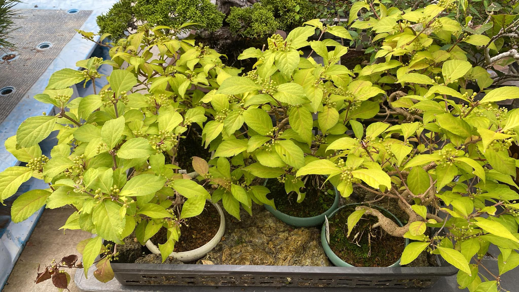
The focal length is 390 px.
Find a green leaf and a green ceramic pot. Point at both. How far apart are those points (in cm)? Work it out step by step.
Green leaf: at (237, 86), depth ≈ 50.8 cm
Green ceramic pot: at (331, 252), depth ≈ 62.2 cm
Gap across the image ≈ 28.3 cm
Depth gap = 62.2 - 50.8 = 11.4 cm
Straight-line distance = sqrt(gap across the image^2 + depth gap^2) = sqrt(28.3^2 + 11.4^2) = 30.5 cm
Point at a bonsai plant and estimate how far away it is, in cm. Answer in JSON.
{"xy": [286, 121], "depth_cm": 56.8}
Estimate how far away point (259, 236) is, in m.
0.686
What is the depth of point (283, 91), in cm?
50.1
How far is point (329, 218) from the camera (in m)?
0.668
